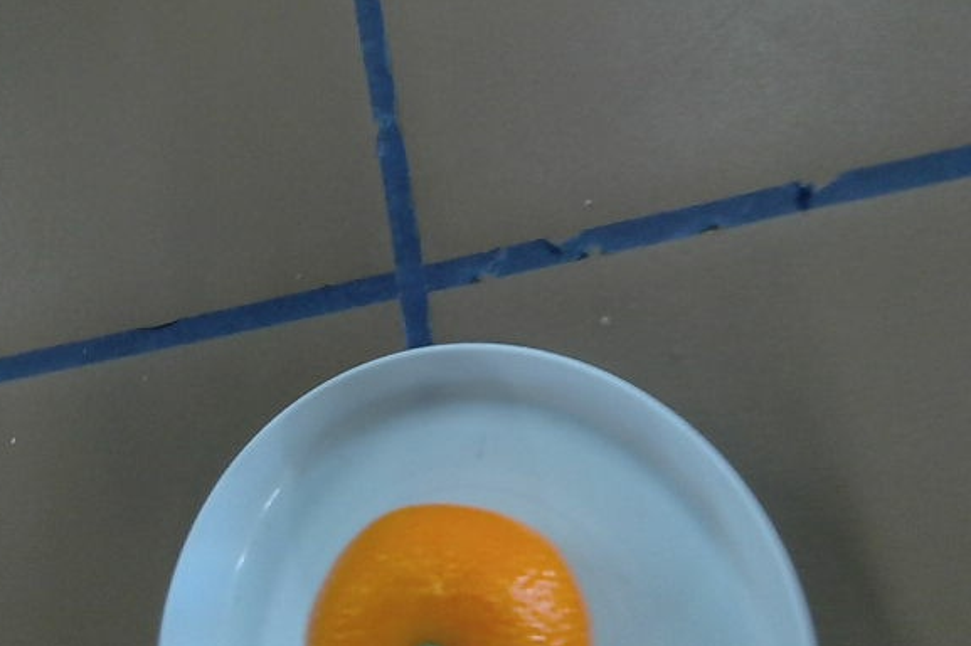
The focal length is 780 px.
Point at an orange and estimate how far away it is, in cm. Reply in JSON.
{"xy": [450, 626], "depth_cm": 19.8}
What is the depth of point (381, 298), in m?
0.268
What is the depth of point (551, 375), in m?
0.231
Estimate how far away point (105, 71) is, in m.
0.316
